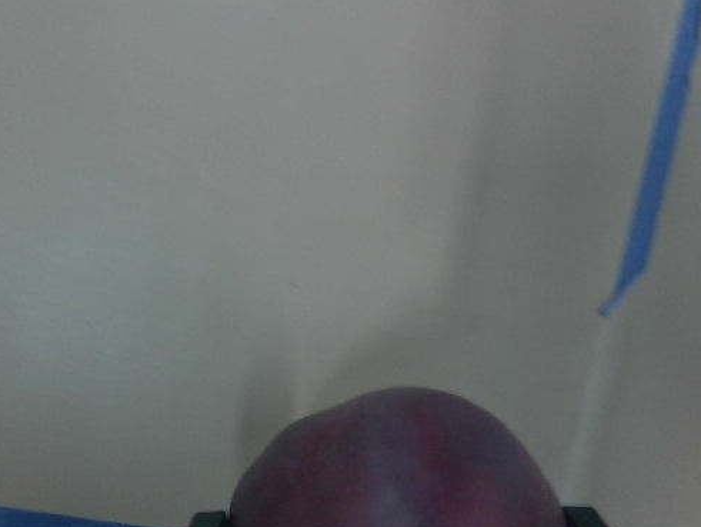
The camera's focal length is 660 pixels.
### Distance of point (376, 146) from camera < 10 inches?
Yes.

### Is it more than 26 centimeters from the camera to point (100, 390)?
No.

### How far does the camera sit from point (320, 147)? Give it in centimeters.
21.4 centimeters.

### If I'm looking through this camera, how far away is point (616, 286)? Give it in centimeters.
23.1 centimeters.

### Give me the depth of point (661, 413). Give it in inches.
9.2 inches.

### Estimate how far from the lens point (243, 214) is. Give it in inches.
8.3 inches.

